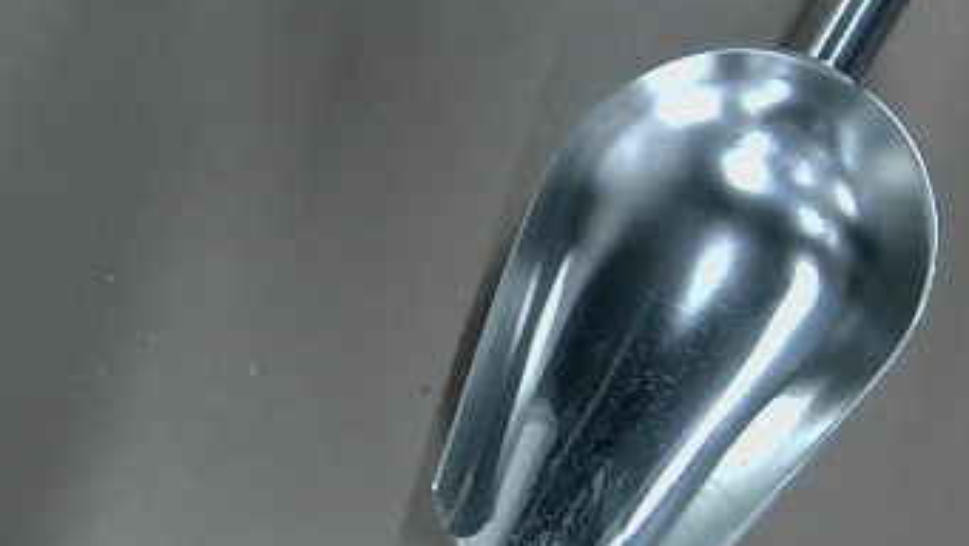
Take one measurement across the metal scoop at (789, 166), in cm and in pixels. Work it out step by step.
Real size: about 8.2 cm
Edges: (669, 62), (927, 285)
Apparent size = sqrt((927 - 669)^2 + (285 - 62)^2) = 341 px
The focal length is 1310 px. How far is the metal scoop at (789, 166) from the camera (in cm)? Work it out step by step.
Depth = focal length * real size / apparent size = 1310 * 8.2 / 341 = 31.5 cm
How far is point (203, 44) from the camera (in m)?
0.34
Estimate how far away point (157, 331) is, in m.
0.34
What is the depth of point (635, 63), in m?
0.35
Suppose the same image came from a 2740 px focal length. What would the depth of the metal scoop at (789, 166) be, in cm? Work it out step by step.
Depth = focal length * real size / apparent size = 2740 * 8.2 / 341 = 65.9 cm
